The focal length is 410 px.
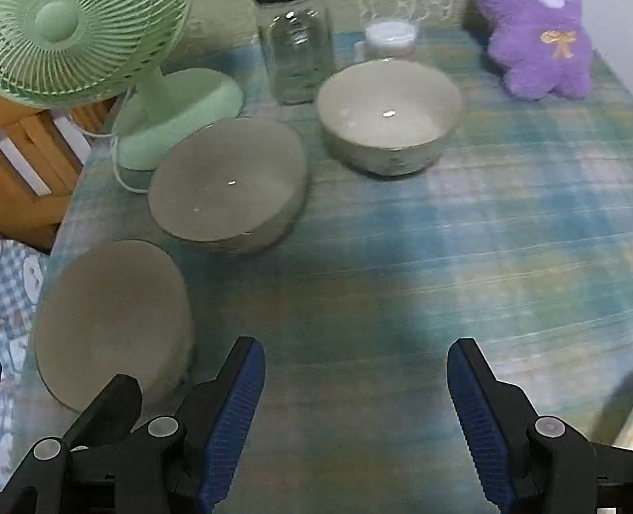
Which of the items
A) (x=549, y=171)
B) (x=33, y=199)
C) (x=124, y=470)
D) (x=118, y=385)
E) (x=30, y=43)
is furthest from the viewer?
(x=33, y=199)

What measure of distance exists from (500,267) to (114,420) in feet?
0.924

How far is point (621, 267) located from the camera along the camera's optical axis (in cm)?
27.8

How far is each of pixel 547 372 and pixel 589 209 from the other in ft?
0.540

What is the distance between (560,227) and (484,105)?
17.0cm

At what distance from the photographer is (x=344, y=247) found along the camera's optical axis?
1.082ft

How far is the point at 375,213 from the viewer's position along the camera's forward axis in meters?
0.343

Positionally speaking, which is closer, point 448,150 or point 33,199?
point 448,150

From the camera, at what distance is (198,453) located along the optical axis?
0.072 meters

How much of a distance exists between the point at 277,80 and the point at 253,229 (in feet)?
0.736

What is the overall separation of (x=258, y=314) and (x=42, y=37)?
27.5 cm

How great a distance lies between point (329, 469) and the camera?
0.242 meters

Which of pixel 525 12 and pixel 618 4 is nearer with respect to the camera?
pixel 525 12

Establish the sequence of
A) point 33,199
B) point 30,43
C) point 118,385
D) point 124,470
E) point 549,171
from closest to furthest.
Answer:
point 124,470
point 118,385
point 30,43
point 549,171
point 33,199

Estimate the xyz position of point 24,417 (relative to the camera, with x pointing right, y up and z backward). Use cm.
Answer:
(-26.8, -14.6, -28.2)

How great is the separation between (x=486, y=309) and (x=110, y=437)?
25.8cm

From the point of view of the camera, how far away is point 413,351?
276 mm

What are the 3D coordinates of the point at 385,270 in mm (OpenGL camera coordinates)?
(53, -10, -314)

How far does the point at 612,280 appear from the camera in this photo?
273 mm

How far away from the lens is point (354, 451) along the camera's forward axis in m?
0.246

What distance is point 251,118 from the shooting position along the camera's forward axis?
0.324 metres

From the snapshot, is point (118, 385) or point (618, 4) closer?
point (118, 385)

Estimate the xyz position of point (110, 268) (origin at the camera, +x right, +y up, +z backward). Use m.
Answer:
(-0.150, -0.009, -0.272)
